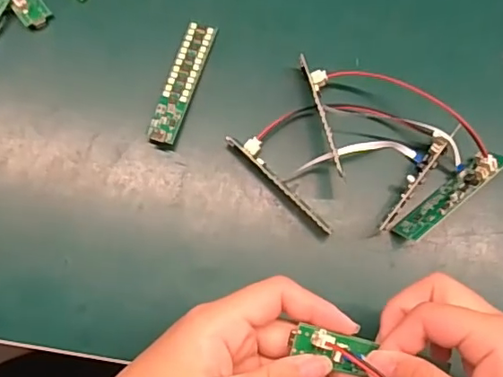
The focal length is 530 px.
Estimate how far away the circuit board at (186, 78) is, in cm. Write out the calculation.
Edge pixels: (204, 25), (157, 146)
Real span ≈ 8.0 cm
Span in the image = √((204 - 157)² + (146 - 25)²) = 130 px
Distance = focal length · real span / span in the image = 530 · 8.0 / 130 = 32.6 cm
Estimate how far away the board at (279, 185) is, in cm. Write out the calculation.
Edge pixels: (227, 137), (331, 232)
Real span ≈ 8.6 cm
Span in the image = √((331 - 227)² + (232 - 137)²) = 141 px
Distance = focal length · real span / span in the image = 530 · 8.6 / 141 = 32.3 cm
